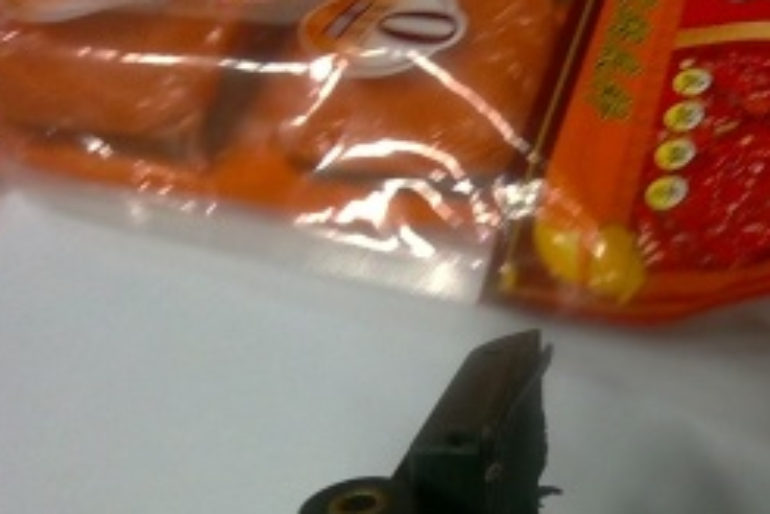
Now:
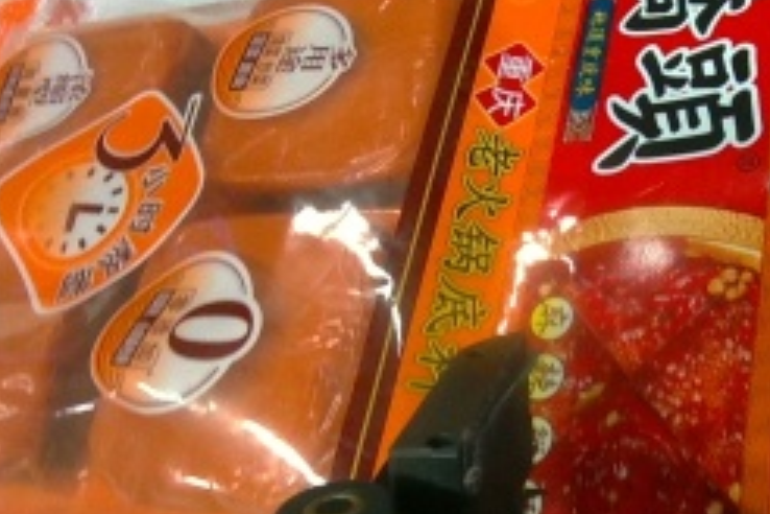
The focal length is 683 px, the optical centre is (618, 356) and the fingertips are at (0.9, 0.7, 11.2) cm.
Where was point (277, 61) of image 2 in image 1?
out of view
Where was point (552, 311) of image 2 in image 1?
[692, 78]
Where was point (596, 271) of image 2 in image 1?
[729, 56]
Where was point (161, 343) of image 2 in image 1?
[369, 29]
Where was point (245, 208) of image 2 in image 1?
out of view
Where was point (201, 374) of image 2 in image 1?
[411, 53]
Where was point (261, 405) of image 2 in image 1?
[465, 80]
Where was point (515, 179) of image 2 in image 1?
out of view
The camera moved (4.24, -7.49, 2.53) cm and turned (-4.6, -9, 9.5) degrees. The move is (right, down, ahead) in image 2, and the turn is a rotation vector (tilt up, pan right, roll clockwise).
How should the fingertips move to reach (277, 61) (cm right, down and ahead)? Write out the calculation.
Match in image 1: out of view, so can't triangulate
Estimated depth ≈ 15.9 cm
Right of the camera = (x − centre x) × depth ÷ focal length = (277 − 618) × 15.9 ÷ 683 = -7.9 cm
Down from the camera = (y − centre y) × depth ÷ focal length = (61 − 356) × 15.9 ÷ 683 = -6.9 cm
Offset = (right, down, depth) − fingertips = (-7.9, -6.9, 15.9) − (0.9, 0.7, 11.2) = (-8.8, -7.6, 4.7) cm
Would closing now pinch that exact spot? no
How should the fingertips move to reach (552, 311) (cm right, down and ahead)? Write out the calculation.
Match in image 1: (692, 78)
Lens distortion: small
Without the rotation = (692, 78) rotated by (4.6, 9, -9.5) degrees = (752, -14)
Disparity in y = -14 − 311 = -325 px
Pixels from centre = -14 − 356 = -370 px
Depth = (focal length × move down − pixels from centre × move ahead) ÷ disparity = (683 × (-7.49) − (-370) × 2.53) ÷ (-325) = (-5115.67 − (-936.1)) ÷ (-325) = -4179.57 ÷ (-325) = 12.9 cm
Right of the camera = (x − centre x) × depth ÷ focal length = (552 − 618) × 12.9 ÷ 683 = -1.2 cm
Down from the camera = (y − centre y) × depth ÷ focal length = (311 − 356) × 12.9 ÷ 683 = -0.8 cm
Offset = (right, down, depth) − fingertips = (-1.2, -0.8, 12.9) − (0.9, 0.7, 11.2) = (-2.1, -1.5, 1.7) cm
Would closing now pinch that exact spot? no
